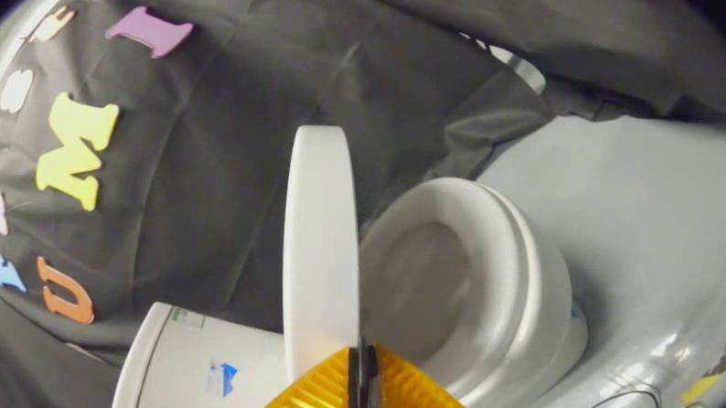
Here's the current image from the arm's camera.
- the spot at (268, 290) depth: 1059 mm
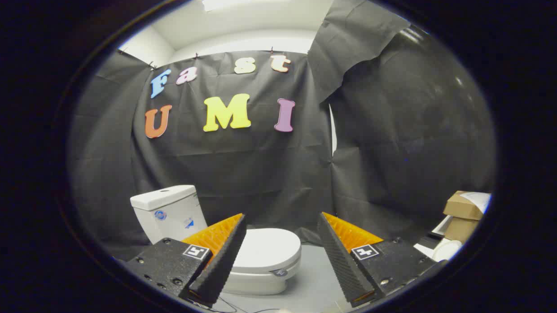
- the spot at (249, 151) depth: 1147 mm
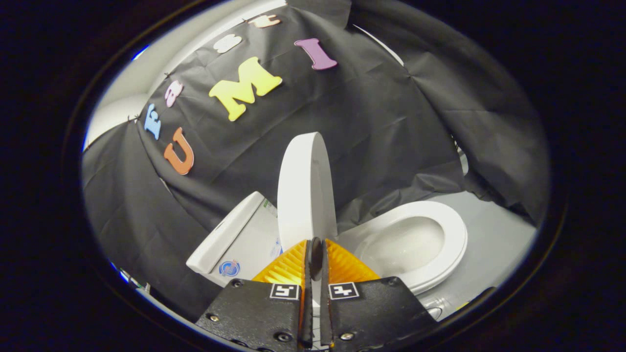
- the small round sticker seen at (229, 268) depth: 234 mm
